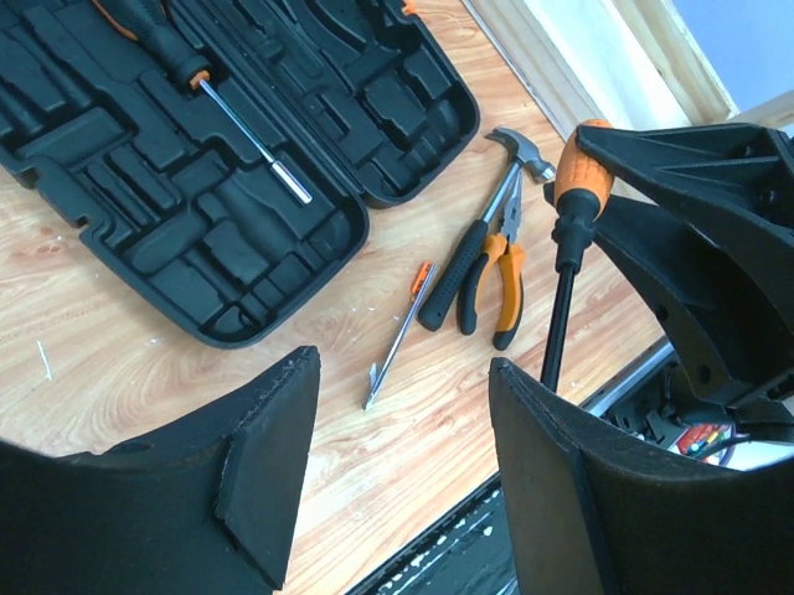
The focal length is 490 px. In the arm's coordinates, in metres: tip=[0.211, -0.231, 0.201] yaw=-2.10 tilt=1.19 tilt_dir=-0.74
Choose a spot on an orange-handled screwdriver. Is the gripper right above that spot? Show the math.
Orange-handled screwdriver: at (583, 186)
Spot straight below the gripper: (265, 396)
Error right in the picture ≈ 0.081 m
Error up in the picture ≈ 0.080 m
Picture right, in the arm's axes = (cos(yaw), sin(yaw)) = (cos(-2.10), sin(-2.10)) = (-0.505, -0.863)
Picture up, in the arm's axes = (-sin(yaw), cos(yaw)) = (0.863, -0.505)
Move = error right × picture right + error up × picture up = 0.081 × (-0.505, -0.863) + 0.080 × (0.863, -0.505) = (0.028, -0.110) m
Goal = tip + move = (0.211, -0.231) + (0.028, -0.110) = (0.239, -0.341) m
Distance to move = √(0.028² + (-0.110)²) = 0.114 m
Lined up (within 0.02 m)? 0.114 ≥ 0.02, so no
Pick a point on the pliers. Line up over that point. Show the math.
Pliers: at (500, 248)
Spot straight below the gripper: (265, 396)
Error right in the picture ≈ 0.177 m
Error up in the picture ≈ 0.130 m
Picture right, in the arm's axes = (cos(yaw), sin(yaw)) = (cos(-2.10), sin(-2.10)) = (-0.505, -0.863)
Picture up, in the arm's axes = (-sin(yaw), cos(yaw)) = (0.863, -0.505)
Move = error right × picture right + error up × picture up = 0.177 × (-0.505, -0.863) + 0.130 × (0.863, -0.505) = (0.023, -0.218) m
Goal = tip + move = (0.211, -0.231) + (0.023, -0.218) = (0.234, -0.449) m
Distance to move = √(0.023² + (-0.218)²) = 0.219 m
Already lined up (within 0.02 m)? 0.219 ≥ 0.02, so no
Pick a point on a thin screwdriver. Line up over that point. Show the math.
Thin screwdriver: at (142, 21)
Spot straight below the gripper: (265, 396)
Error right in the picture ≈ -0.104 m
Error up in the picture ≈ 0.213 m
Picture right, in the arm's axes = (cos(yaw), sin(yaw)) = (cos(-2.10), sin(-2.10)) = (-0.505, -0.863)
Picture up, in the arm's axes = (-sin(yaw), cos(yaw)) = (0.863, -0.505)
Move = error right × picture right + error up × picture up = -0.104 × (-0.505, -0.863) + 0.213 × (0.863, -0.505) = (0.236, -0.018) m
Goal = tip + move = (0.211, -0.231) + (0.236, -0.018) = (0.447, -0.249) m
Distance to move = √(0.236² + (-0.018)²) = 0.237 m
Already lined up (within 0.02 m)? 0.237 ≥ 0.02, so no
